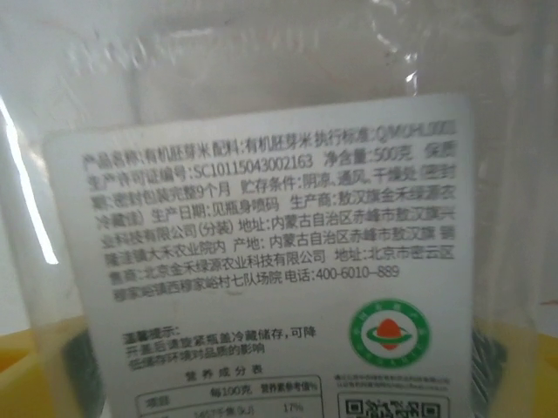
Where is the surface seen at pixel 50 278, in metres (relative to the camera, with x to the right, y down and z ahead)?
(-0.073, 0.022, 0.109)

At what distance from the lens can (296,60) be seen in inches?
3.67

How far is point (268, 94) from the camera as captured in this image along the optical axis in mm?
95

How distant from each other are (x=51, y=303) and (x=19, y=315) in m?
0.01

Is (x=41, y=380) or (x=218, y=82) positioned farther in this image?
(x=218, y=82)

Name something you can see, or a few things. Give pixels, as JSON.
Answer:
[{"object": "clear white-labelled bottle", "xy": [261, 218]}]

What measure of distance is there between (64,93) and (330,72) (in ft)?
0.24

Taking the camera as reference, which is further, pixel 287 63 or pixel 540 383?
pixel 287 63

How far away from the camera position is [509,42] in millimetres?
92

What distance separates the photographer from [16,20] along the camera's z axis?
0.09 m

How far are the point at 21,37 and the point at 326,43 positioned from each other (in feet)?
0.27

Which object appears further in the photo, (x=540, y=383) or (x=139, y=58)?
(x=139, y=58)

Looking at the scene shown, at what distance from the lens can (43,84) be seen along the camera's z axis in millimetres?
95

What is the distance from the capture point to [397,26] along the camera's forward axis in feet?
0.30

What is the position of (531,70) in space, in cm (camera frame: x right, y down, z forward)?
(7.0, -3.8, 9.3)

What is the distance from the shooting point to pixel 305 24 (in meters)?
0.09

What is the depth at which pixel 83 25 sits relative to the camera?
0.09 m
